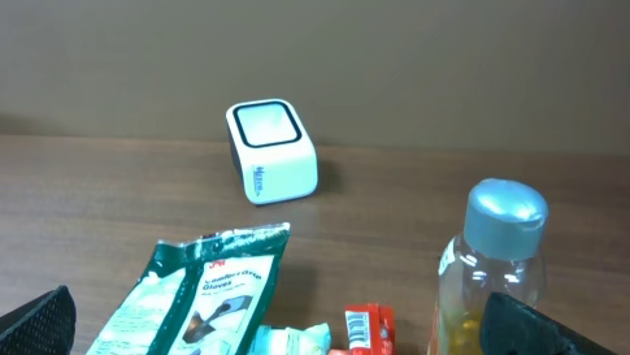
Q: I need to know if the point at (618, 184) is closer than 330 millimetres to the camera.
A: No.
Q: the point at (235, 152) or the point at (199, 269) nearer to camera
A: The point at (199, 269).
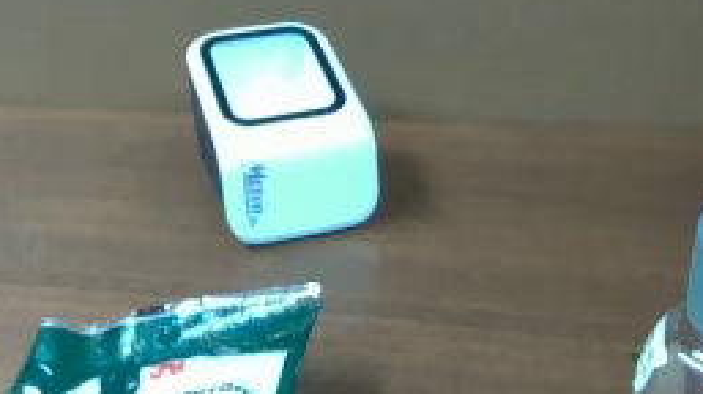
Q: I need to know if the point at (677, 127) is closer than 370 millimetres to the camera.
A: No.
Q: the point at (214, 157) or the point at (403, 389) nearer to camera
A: The point at (403, 389).
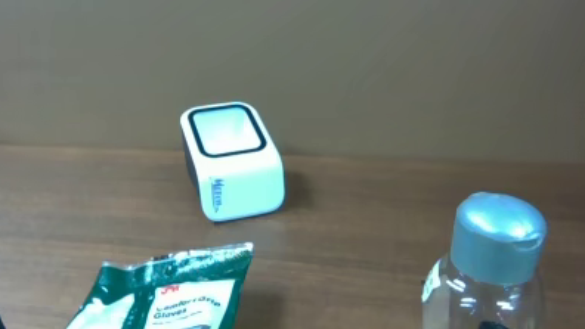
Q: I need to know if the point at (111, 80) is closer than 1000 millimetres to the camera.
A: Yes.
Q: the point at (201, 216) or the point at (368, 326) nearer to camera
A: The point at (368, 326).
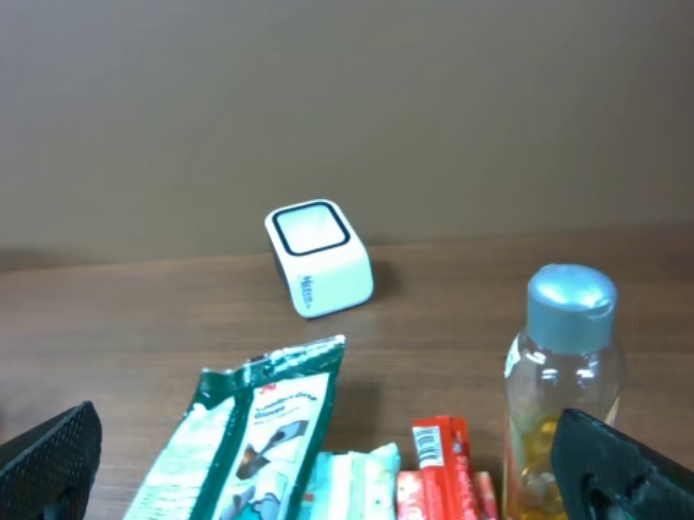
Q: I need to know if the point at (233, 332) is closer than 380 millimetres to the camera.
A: No.
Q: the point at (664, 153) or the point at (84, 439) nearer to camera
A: The point at (84, 439).
